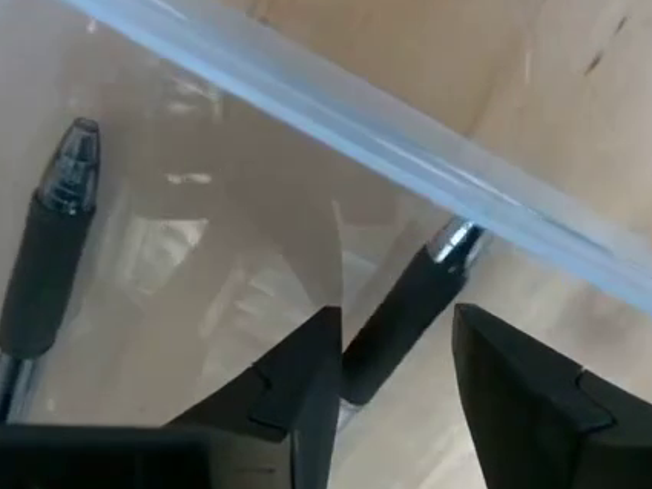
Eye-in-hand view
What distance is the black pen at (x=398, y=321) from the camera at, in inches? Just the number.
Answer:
4.5
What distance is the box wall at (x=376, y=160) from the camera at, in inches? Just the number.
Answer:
3.9
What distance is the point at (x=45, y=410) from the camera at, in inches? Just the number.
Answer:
5.2
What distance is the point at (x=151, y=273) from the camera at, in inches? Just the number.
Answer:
4.4
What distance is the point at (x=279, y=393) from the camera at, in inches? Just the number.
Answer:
2.6
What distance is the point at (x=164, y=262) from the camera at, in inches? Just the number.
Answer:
4.3
